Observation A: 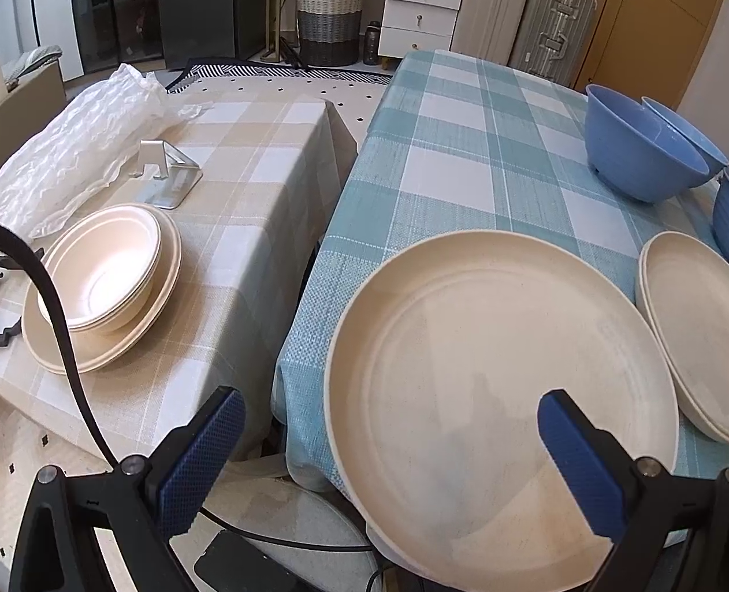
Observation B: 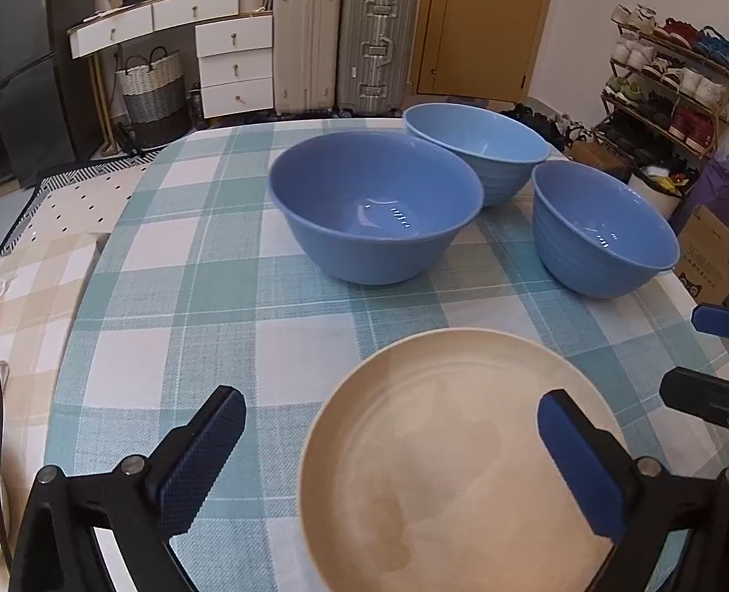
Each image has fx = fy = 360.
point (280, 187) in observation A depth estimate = 18.2 inches
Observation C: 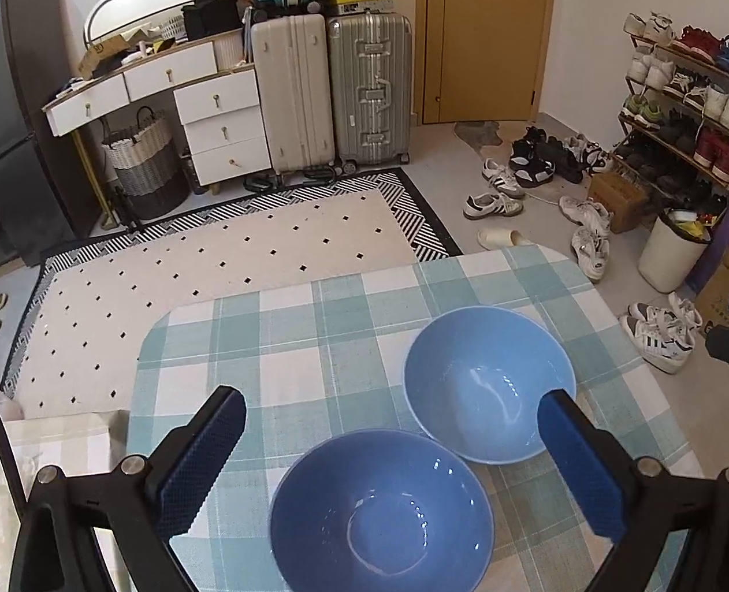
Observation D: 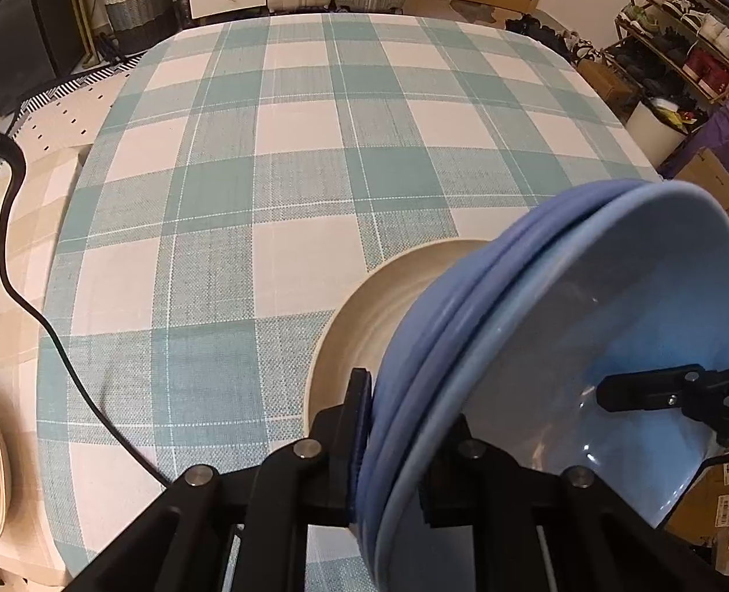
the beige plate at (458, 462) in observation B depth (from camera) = 9.5 inches
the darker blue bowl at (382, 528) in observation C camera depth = 13.9 inches
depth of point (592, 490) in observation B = 2.7 inches
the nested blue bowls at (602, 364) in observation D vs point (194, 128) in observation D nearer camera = the nested blue bowls at (602, 364) in observation D
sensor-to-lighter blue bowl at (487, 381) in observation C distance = 19.0 inches
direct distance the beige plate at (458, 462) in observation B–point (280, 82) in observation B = 81.5 inches
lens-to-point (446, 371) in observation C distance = 19.0 inches
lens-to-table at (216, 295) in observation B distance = 13.7 inches
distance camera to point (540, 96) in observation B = 103.5 inches
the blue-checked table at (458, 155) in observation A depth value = 14.1 inches
